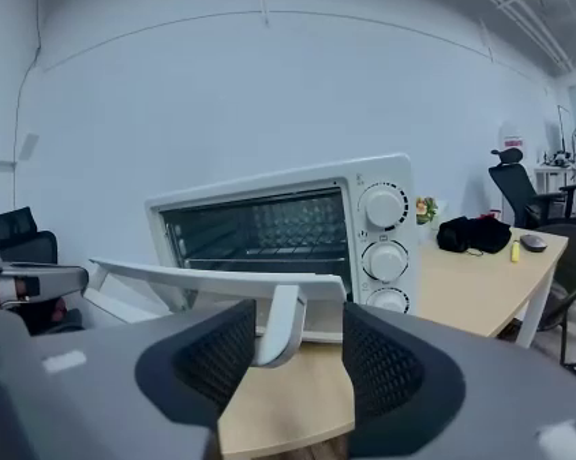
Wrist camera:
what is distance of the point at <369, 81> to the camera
1093 millimeters
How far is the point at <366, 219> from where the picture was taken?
214 millimeters
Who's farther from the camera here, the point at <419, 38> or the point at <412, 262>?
the point at <419, 38>
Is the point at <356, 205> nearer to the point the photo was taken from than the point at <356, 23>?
yes
